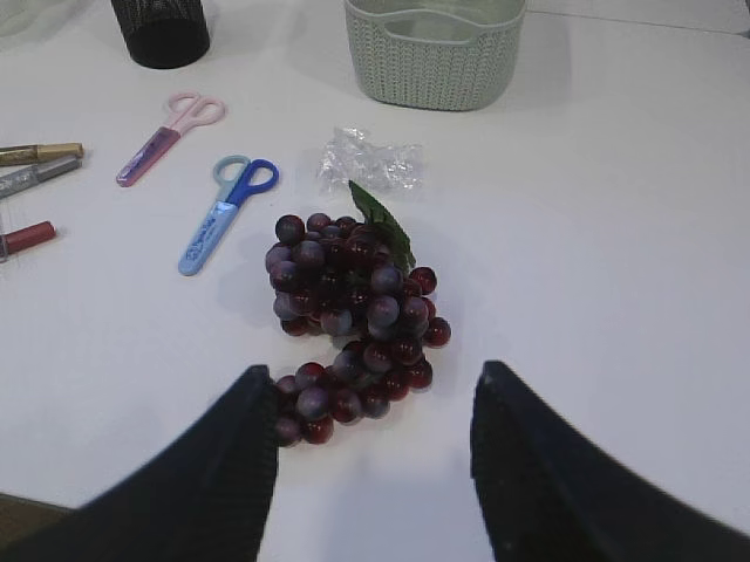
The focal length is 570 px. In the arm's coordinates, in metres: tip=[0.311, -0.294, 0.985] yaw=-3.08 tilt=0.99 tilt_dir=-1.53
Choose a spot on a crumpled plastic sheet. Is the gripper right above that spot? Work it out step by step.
Crumpled plastic sheet: at (372, 160)
Going straight down, the gripper lands at: (351, 531)
Offset right in the picture: about 0.016 m
Offset up in the picture: about 0.289 m
Picture right, in the arm's axes = (cos(yaw), sin(yaw)) = (cos(-3.08), sin(-3.08)) = (-0.998, -0.062)
Picture up, in the arm's axes = (-sin(yaw), cos(yaw)) = (0.062, -0.998)
Move = offset right * picture right + offset up * picture up = 0.016 * (-0.998, -0.062) + 0.289 * (0.062, -0.998) = (0.002, -0.289) m
New position = tip + move = (0.311, -0.294) + (0.002, -0.289) = (0.313, -0.583) m
Distance to move = sqrt(0.002^2 + (-0.289)^2) = 0.289 m
Lined up (within 0.02 m)? 0.289 >= 0.02, so no
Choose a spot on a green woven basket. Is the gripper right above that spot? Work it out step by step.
Green woven basket: at (435, 46)
Going straight down, the gripper lands at: (351, 531)
Offset right in the picture: about 0.063 m
Offset up in the picture: about 0.347 m
Picture right, in the arm's axes = (cos(yaw), sin(yaw)) = (cos(-3.08), sin(-3.08)) = (-0.998, -0.062)
Picture up, in the arm's axes = (-sin(yaw), cos(yaw)) = (0.062, -0.998)
Move = offset right * picture right + offset up * picture up = 0.063 * (-0.998, -0.062) + 0.347 * (0.062, -0.998) = (-0.041, -0.350) m
New position = tip + move = (0.311, -0.294) + (-0.041, -0.350) = (0.270, -0.644) m
Distance to move = sqrt((-0.041)^2 + (-0.350)^2) = 0.352 m
Lined up (within 0.02 m)? 0.352 >= 0.02, so no
